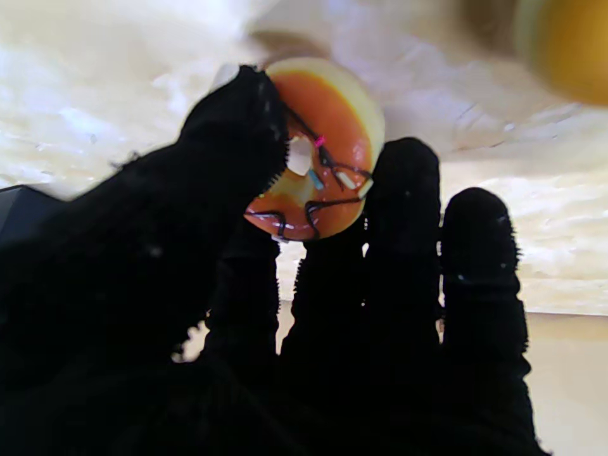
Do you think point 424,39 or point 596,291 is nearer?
point 424,39

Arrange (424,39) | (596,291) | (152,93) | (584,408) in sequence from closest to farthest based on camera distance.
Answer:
1. (424,39)
2. (152,93)
3. (596,291)
4. (584,408)

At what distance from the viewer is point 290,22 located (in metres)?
0.085

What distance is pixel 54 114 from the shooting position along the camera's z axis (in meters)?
0.134

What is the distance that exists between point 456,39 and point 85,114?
0.128 meters

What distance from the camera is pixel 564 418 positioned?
29.9 centimetres

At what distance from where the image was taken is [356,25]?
0.084 m

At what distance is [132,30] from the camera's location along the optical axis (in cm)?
9.3

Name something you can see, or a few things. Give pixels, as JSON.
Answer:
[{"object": "mini donut", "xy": [320, 151]}]

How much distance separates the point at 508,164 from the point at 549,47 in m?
0.070

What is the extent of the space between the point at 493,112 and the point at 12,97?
0.545 ft

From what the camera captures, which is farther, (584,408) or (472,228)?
(584,408)

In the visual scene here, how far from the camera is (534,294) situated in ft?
0.930

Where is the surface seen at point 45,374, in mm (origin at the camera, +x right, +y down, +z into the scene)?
(-34, 19, 45)

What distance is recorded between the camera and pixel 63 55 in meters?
0.104

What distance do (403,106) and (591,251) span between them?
0.534 feet

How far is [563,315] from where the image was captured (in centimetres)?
33.4

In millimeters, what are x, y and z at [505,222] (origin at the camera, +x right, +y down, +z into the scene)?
(58, -2, 100)
